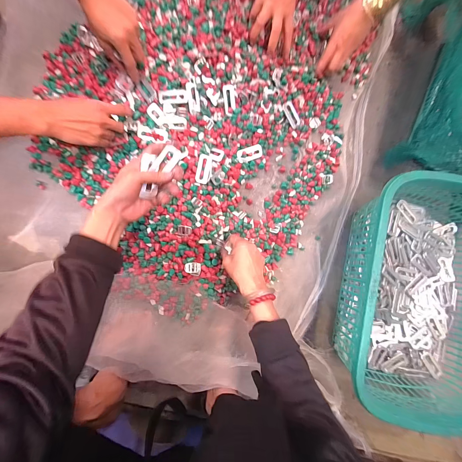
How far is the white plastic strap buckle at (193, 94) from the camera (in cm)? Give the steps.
Endpoints: (190, 79), (195, 113)
Actual span ≈ 7.3 cm
Apparent span = sqrt((195 - 190)^2 + (113 - 79)^2) = 34 px
Focal length ≈ 230 px
Distance = focal length * actual span / apparent span = 230 * 7.3 / 34 = 49.4 cm
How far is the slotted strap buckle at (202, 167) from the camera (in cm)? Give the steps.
Endpoints: (206, 154), (200, 184)
Actual span ≈ 6.4 cm
Apparent span = sqrt((206 - 200)^2 + (184 - 154)^2) = 31 px
Distance = focal length * actual span / apparent span = 230 * 6.4 / 31 = 47.5 cm
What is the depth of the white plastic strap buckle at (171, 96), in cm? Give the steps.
Endpoints: (158, 96), (188, 96)
Actual span ≈ 6.0 cm
Apparent span = 188 - 158 = 30 px
Distance = focal length * actual span / apparent span = 230 * 6.0 / 30 = 46.0 cm
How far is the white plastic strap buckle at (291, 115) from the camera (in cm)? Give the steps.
Endpoints: (285, 102), (297, 127)
Actual span ≈ 6.3 cm
Apparent span = sqrt((297 - 285)^2 + (127 - 102)^2) = 28 px
Distance = focal length * actual span / apparent span = 230 * 6.3 / 28 = 51.8 cm
